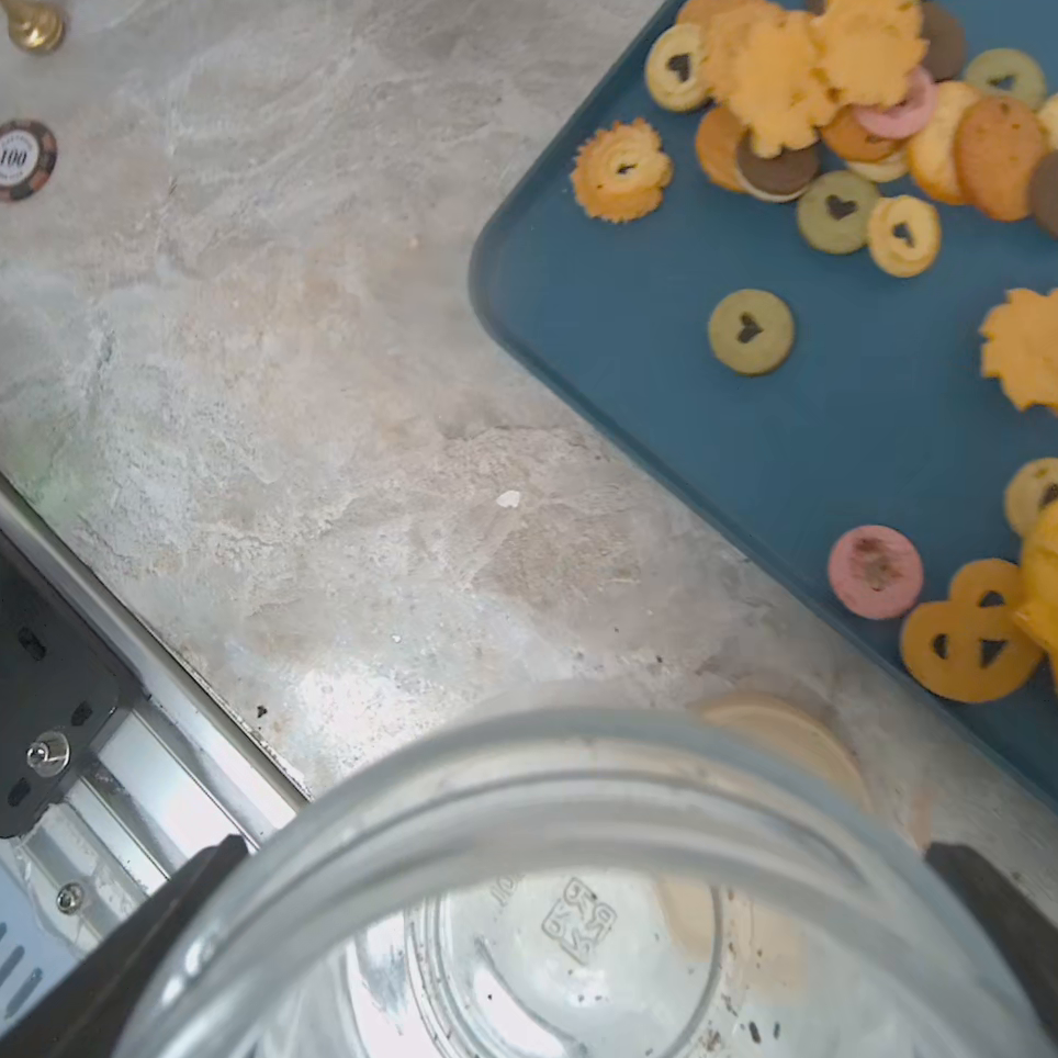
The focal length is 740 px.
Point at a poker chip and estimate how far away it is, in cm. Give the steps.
Location: (18, 155)
Endpoints: (15, 120), (15, 201)
Apparent size = 201 − 120 = 81 px
Physical size ≈ 4.0 cm
Distance = focal length × physical size ÷ apparent size = 740 × 4.0 ÷ 81 = 36.5 cm
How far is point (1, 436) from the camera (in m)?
0.330
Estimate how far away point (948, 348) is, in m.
0.277
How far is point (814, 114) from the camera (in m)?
0.273
